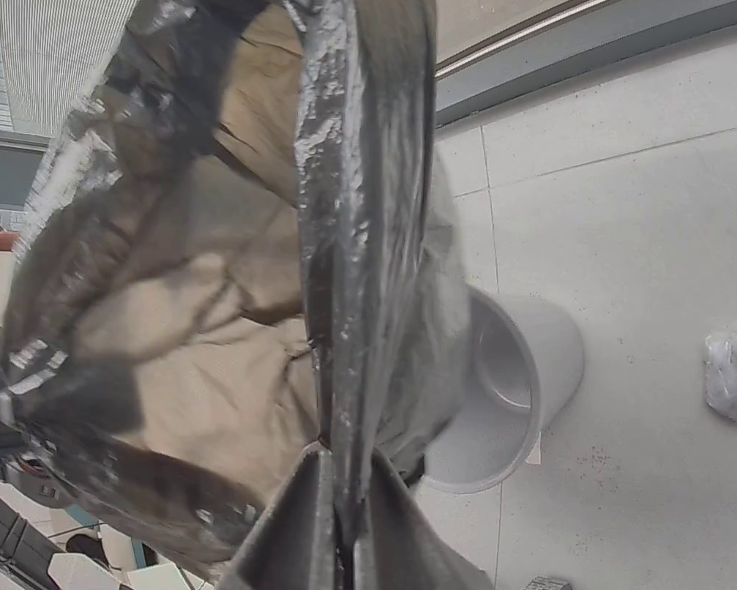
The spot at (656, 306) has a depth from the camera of 39.5 cm.
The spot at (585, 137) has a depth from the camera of 44.3 cm.
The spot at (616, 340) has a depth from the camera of 43.2 cm.
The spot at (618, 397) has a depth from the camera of 43.0 cm.
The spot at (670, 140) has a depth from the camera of 36.4 cm.
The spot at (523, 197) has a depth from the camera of 51.8 cm.
